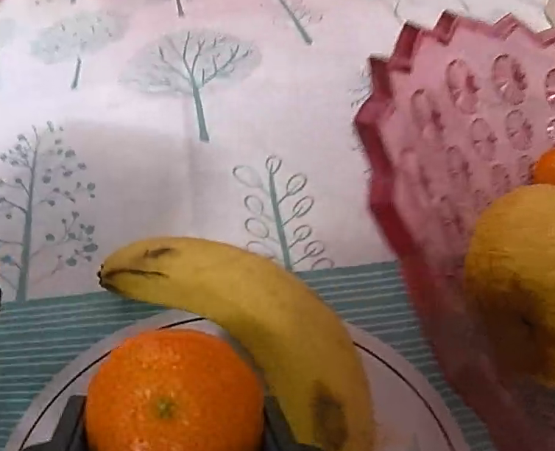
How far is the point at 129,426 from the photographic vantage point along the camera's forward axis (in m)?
0.086

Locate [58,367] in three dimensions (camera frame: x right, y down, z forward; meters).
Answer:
(-0.092, 0.060, 0.168)

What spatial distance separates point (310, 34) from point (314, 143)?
120 millimetres

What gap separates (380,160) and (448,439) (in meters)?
0.113

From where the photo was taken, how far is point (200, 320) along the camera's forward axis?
184 mm

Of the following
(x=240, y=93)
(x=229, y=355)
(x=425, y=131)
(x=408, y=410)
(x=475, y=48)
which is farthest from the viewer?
(x=240, y=93)

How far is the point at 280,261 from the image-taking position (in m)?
0.204

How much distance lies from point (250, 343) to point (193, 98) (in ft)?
0.562

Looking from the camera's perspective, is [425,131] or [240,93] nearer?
[425,131]

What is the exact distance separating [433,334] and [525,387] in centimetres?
5.7

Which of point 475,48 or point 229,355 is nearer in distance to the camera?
point 229,355

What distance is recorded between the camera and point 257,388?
104 mm

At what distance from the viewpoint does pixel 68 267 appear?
0.197m

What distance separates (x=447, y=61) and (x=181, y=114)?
0.156 metres

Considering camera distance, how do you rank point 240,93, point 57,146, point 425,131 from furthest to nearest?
point 240,93, point 57,146, point 425,131

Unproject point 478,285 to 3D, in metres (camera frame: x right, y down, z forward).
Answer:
(0.070, 0.018, 0.143)

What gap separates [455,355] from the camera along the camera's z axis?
0.356ft

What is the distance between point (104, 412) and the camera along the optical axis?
90mm

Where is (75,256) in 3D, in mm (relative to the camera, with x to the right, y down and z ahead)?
(-97, 13, 201)

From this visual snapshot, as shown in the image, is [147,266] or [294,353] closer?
[294,353]

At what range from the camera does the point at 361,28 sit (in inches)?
12.94

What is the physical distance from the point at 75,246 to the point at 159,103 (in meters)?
0.110

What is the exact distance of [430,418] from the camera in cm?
16.6
